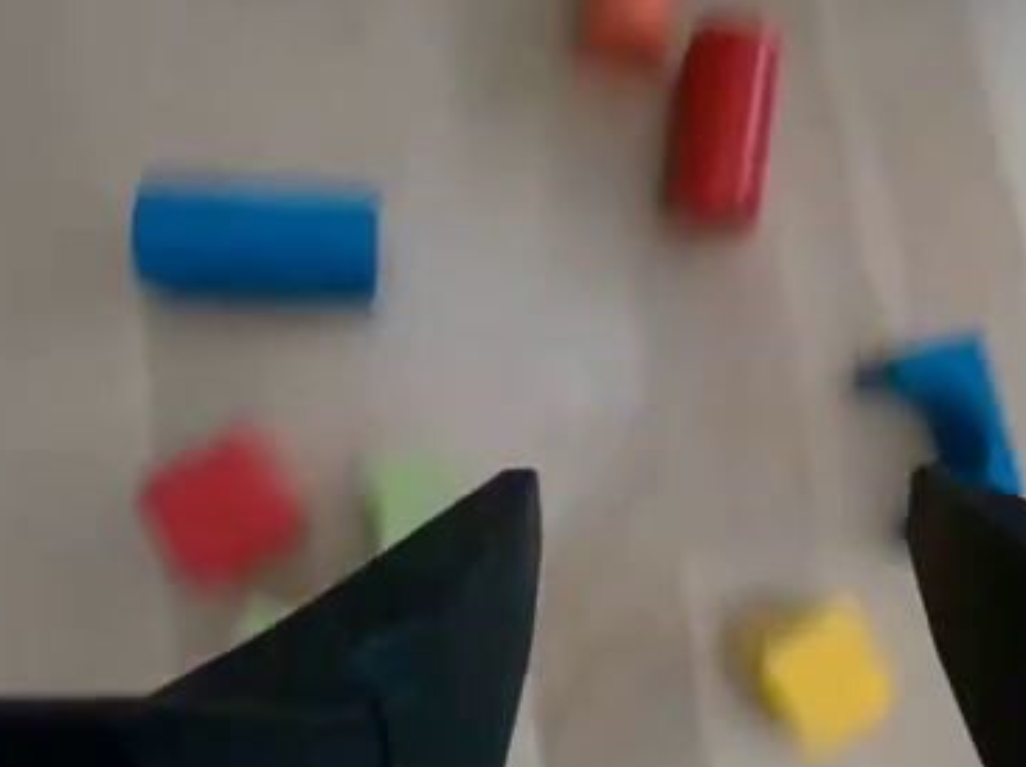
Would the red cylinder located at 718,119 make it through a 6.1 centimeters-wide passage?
Yes.
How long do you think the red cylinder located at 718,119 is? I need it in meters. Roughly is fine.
0.07 meters.
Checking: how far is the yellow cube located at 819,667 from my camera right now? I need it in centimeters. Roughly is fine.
25 centimeters.
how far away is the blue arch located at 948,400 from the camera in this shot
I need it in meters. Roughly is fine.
0.28 meters.
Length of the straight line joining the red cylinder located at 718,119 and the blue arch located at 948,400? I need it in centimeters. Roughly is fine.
11 centimeters.
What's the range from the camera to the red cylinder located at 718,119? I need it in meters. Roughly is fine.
0.28 meters.
